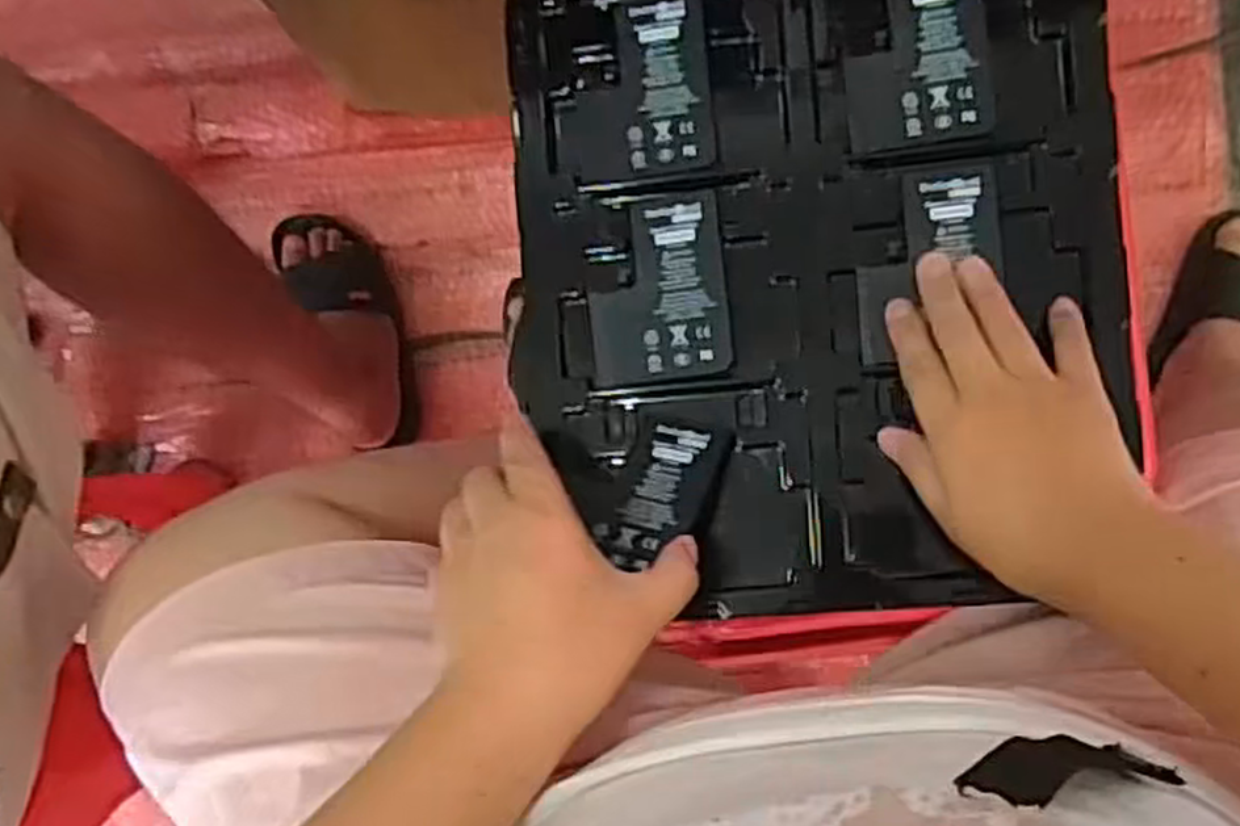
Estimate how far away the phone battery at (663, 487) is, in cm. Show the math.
Edges: (697, 426), (628, 571)
Actual span ≈ 7.4 cm
Span in the image = √((697 - 628)² + (571 - 426)²) = 161 px
Focal length ≈ 1020 px
Distance from the camera = focal length · actual span / span in the image = 1020 · 7.4 / 161 = 46.9 cm
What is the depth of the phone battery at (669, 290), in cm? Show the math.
Edges: (660, 197), (660, 383)
Actual span ≈ 9.0 cm
Span in the image = 383 - 197 = 186 px
Distance from the camera = focal length · actual span / span in the image = 1020 · 9.0 / 186 = 49.4 cm
